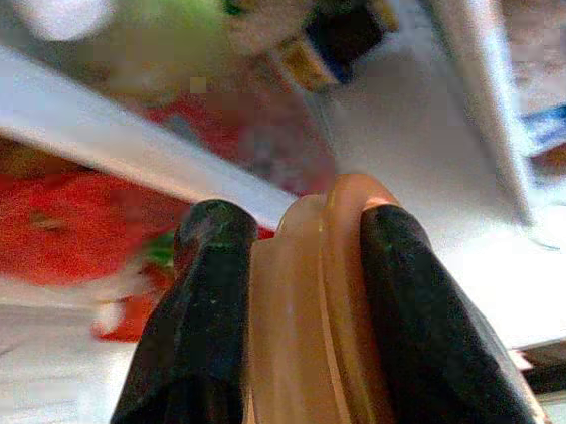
depth to the spot at (300, 3) (cm) = 40.4
nearer item, the spot at (259, 247) vs the spot at (490, 89) = spot at (259, 247)
nearer item, the spot at (457, 191) vs the spot at (395, 258) = spot at (395, 258)
depth at the spot at (531, 219) (cm) = 38.9
depth to the spot at (391, 345) (cm) = 6.4
3D distance between the spot at (395, 258) and the spot at (490, 89) (cm) = 17.4
estimated 3D distance, the spot at (300, 3) to the spot at (391, 345) (cm) = 41.0
